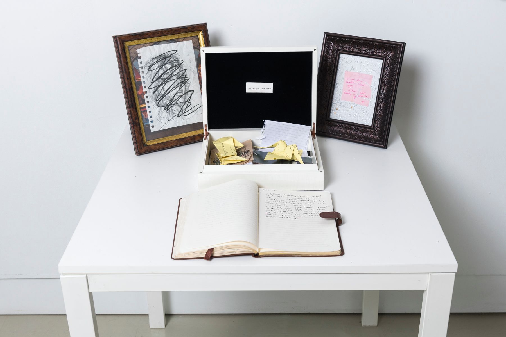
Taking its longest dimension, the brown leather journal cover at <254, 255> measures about 1.1 ft.
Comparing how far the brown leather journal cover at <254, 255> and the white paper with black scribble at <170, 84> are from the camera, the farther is the white paper with black scribble.
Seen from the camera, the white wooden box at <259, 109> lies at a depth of 5.5 ft.
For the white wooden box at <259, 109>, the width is 0.9 ft.
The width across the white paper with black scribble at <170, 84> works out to 0.4 ft.
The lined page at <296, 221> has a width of 0.5 ft.
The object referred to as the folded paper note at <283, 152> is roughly 0.4 ft long.
